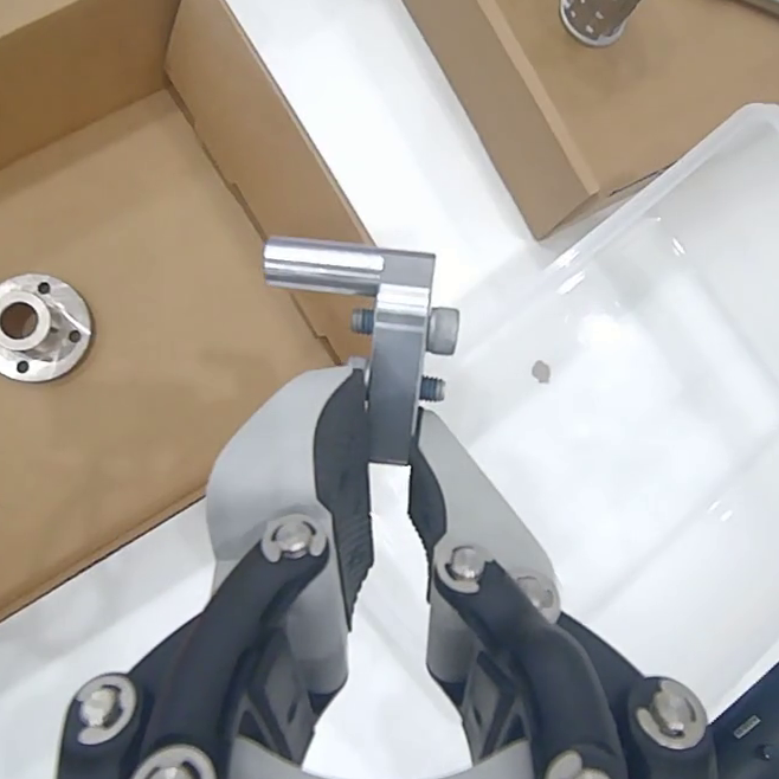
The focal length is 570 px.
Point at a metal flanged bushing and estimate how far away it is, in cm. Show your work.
Pixel: (30, 319)
Edges: (33, 274), (33, 381)
Apparent span = 381 − 274 = 107 px
Real span ≈ 5.7 cm
Depth = focal length × real span / apparent span = 570 × 5.7 / 107 = 30.4 cm
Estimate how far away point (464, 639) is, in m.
0.08
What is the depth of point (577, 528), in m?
0.34
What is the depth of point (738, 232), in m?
0.32
